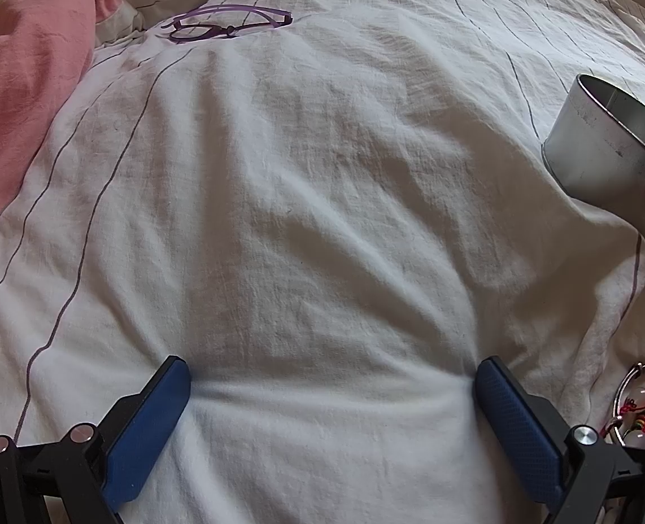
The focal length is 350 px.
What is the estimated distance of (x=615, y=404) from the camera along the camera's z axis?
0.081 meters

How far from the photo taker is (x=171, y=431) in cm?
8.6

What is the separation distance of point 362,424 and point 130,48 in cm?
34.8

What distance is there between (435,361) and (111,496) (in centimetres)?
9.5

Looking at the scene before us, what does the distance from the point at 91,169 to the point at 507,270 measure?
193mm

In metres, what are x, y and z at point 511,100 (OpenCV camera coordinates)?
(0.115, -0.099, 0.174)

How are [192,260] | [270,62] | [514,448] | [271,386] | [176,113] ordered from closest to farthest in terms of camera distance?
[514,448] → [271,386] → [192,260] → [176,113] → [270,62]

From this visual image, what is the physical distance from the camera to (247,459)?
0.265 feet

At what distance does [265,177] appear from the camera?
0.423 feet

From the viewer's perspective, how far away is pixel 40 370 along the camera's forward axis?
0.090 metres

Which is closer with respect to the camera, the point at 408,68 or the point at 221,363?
the point at 221,363

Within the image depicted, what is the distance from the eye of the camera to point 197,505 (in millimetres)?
72

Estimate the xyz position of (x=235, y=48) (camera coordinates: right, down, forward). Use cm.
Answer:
(-5.7, -13.8, 18.9)

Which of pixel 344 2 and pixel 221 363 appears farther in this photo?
pixel 344 2

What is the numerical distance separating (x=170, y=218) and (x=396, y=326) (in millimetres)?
93

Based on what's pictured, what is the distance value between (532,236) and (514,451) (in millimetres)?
74

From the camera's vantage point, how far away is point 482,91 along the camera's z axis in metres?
0.161

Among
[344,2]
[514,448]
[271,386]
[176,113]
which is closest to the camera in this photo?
[514,448]

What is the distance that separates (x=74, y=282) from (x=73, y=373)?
1.59 inches

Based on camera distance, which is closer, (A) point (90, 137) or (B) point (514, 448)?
(B) point (514, 448)

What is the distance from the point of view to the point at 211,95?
0.156 metres

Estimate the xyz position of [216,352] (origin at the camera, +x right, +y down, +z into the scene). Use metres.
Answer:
(-0.033, 0.028, 0.103)

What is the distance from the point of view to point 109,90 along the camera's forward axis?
17.7cm
